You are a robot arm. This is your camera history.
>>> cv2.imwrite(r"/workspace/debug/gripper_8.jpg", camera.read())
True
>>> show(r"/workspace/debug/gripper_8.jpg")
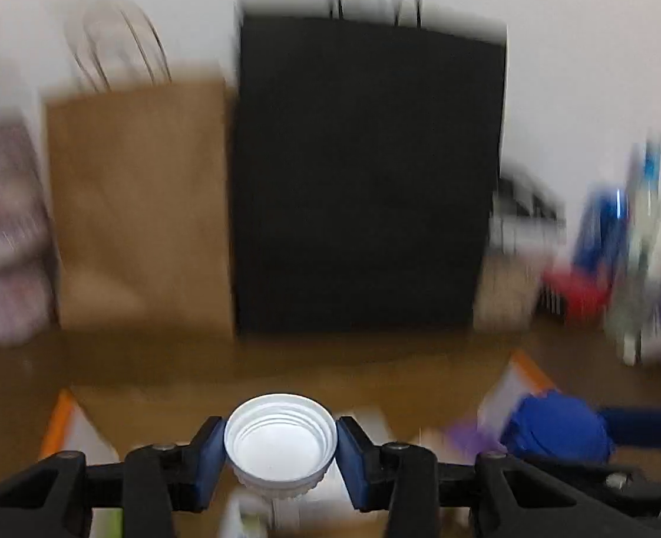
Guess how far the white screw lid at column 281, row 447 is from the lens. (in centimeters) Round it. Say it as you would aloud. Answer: Thirteen centimetres.
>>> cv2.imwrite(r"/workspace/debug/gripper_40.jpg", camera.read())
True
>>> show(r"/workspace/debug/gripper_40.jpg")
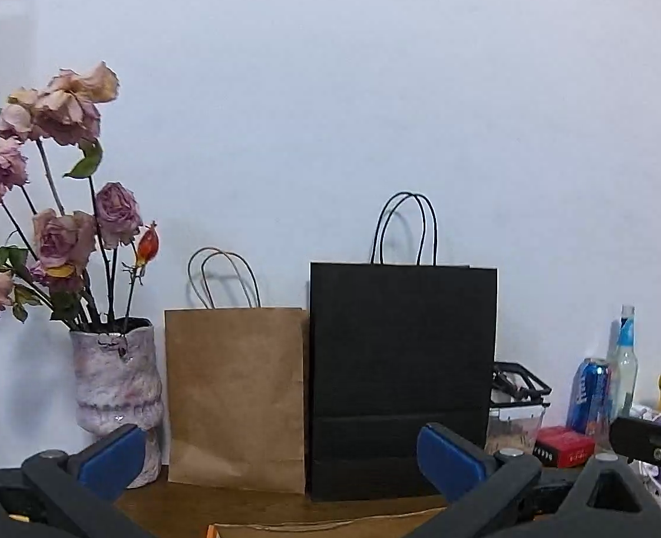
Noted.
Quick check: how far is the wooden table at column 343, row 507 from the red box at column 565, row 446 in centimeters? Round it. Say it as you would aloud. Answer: Thirty-nine centimetres.
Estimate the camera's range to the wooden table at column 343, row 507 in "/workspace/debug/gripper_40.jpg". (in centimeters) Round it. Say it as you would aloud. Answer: Fifty-three centimetres.
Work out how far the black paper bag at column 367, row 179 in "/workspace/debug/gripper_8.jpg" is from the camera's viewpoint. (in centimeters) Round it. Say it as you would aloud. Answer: Forty centimetres.
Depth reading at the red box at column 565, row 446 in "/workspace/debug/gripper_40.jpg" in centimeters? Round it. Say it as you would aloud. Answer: Sixty-one centimetres.
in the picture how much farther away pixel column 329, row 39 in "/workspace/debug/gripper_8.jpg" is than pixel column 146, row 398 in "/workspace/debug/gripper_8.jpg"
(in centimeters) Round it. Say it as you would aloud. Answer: Nine centimetres.
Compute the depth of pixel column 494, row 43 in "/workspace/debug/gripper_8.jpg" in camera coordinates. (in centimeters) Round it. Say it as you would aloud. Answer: Thirty-six centimetres.
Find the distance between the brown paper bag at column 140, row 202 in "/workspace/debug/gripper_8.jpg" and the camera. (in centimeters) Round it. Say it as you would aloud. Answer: Forty-one centimetres.
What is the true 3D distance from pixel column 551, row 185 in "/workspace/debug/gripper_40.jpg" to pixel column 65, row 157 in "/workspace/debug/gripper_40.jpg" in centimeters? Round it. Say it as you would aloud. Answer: Eighty-two centimetres.
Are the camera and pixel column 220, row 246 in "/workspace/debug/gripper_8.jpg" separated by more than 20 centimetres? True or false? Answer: True.
